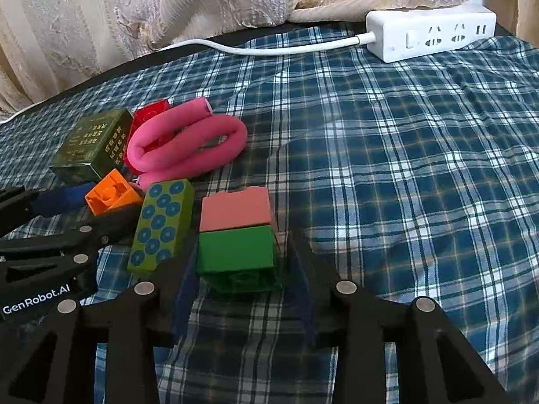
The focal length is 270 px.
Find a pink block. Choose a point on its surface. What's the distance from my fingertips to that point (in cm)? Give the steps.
Where the fingertips would meet: at (250, 240), depth: about 12.9 cm
Pink block: at (224, 210), depth: about 11.8 cm
Forward = object depth - fingertip depth = 11.8 - 12.9 = -1.1 cm
Right of the fingertips: about -1.1 cm
Down from the fingertips: about -1.7 cm
Total distance = sqrt(forward^2 + right^2 + down^2) = sqrt((-1.1)^2 + (-1.1)^2 + (-1.7)^2) = 2.3 cm
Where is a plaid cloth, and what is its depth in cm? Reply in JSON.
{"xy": [444, 176], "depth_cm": 12.9}
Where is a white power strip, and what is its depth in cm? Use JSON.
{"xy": [405, 34], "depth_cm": 19.6}
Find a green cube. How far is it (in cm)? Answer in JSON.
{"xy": [239, 260], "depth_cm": 10.0}
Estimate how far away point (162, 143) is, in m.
0.176
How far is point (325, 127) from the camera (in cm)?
17.9
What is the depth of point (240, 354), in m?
0.100
